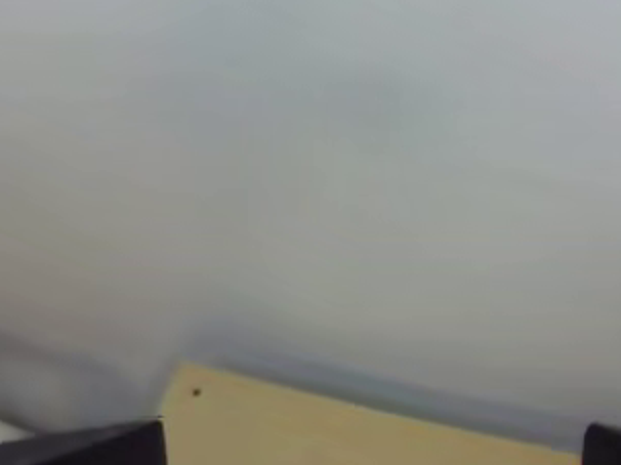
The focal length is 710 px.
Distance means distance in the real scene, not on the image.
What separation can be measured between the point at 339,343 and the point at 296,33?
0.290 m

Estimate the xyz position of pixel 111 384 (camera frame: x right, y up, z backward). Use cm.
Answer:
(-22.5, -16.7, -75.9)

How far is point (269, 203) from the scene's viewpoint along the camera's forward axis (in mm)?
535

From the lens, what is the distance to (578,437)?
2.061 ft

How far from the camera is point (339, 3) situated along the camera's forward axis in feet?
1.371

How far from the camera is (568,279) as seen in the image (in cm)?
51.3

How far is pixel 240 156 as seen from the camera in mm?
513

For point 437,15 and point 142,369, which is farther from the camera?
point 142,369

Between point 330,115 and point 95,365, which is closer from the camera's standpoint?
point 330,115

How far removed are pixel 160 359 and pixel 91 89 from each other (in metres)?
0.309

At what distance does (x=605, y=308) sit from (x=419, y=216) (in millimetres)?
169

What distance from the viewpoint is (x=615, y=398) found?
583 millimetres

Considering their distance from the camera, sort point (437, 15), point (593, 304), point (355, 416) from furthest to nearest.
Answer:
1. point (355, 416)
2. point (593, 304)
3. point (437, 15)

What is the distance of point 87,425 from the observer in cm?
83.8

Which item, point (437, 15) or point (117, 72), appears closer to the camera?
point (437, 15)

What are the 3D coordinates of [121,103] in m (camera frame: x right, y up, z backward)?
(-0.140, 0.096, -0.507)

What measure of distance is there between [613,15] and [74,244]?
48.3 cm

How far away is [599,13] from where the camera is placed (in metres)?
0.378

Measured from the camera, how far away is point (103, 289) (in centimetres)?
65.4

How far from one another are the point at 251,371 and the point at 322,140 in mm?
283

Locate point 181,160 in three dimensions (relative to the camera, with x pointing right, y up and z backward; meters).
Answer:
(-0.098, 0.054, -0.528)

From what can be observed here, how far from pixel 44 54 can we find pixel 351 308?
0.320m

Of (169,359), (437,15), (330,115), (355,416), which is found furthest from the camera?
(169,359)
